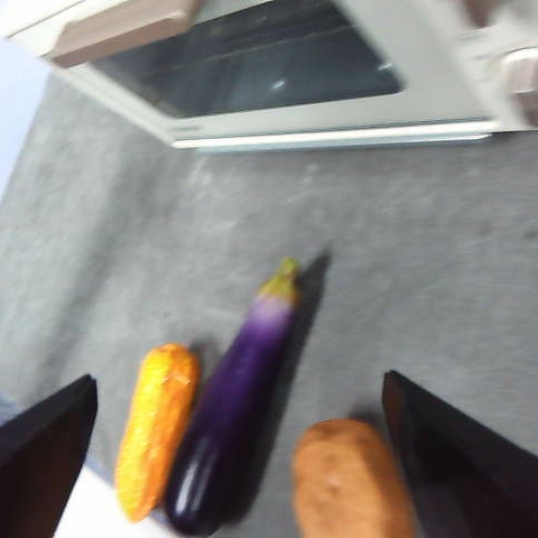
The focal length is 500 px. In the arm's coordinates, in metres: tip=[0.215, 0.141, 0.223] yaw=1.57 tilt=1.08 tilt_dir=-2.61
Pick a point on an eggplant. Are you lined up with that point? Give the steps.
Eggplant: pixel (233, 420)
Going straight down, the gripper lands at: (514, 469)
Offset right in the picture ≈ -0.153 m
Offset up in the picture ≈ 0.037 m
Picture right, in the arm's axes = (cos(yaw), sin(yaw)) = (cos(1.57), sin(1.57)) = (0.001, 1.000)
Picture up, in the arm's axes = (-sin(yaw), cos(yaw)) = (-1.000, 0.001)
Move = offset right × picture right + offset up × picture up = -0.153 × (0.001, 1.000) + 0.037 × (-1.000, 0.001) = (-0.037, -0.153) m
Goal = tip + move = (0.215, 0.141) + (-0.037, -0.153) = (0.178, -0.012) m
Length of the move = √((-0.037)² + (-0.153)²) = 0.157 m
Lined up (within 0.02 m)? 0.157 ≥ 0.02, so no
